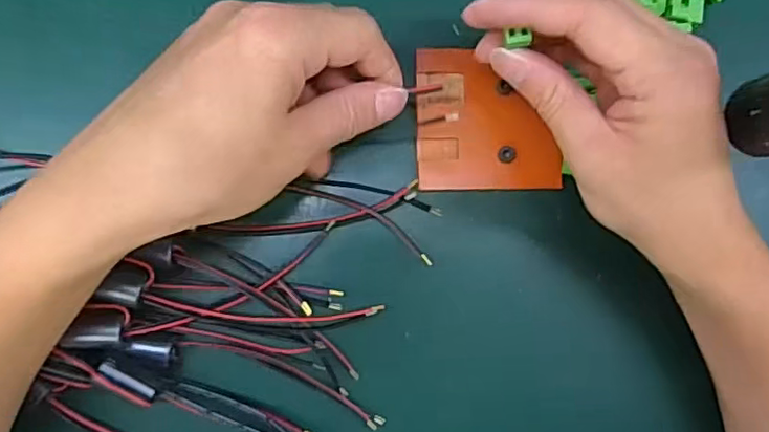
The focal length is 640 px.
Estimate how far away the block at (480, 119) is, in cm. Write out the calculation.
Edge pixels: (415, 152), (561, 152)
Real size: about 7.5 cm
Size in pixels = 561 - 415 = 146 px
Distance = focal length * real size / size in pixels = 640 * 7.5 / 146 = 32.9 cm
